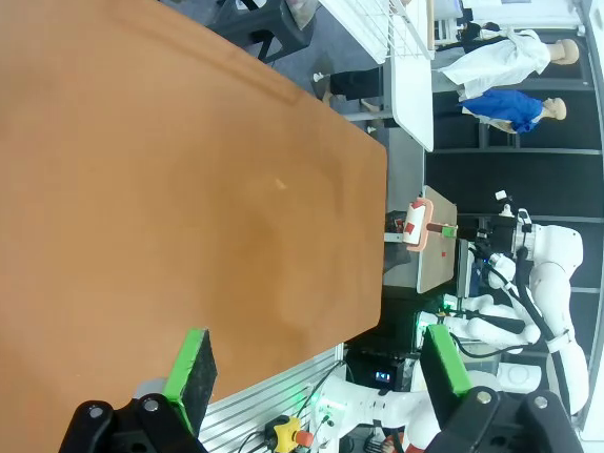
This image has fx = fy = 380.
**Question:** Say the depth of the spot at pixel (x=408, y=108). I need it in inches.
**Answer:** 55.4

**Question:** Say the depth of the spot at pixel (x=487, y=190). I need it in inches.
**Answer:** 144.2

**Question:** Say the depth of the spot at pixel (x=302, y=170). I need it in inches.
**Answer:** 30.7

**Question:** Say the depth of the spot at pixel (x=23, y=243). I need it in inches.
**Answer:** 12.4

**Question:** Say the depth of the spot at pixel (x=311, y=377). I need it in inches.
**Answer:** 41.1

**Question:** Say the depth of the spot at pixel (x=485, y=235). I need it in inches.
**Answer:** 32.3

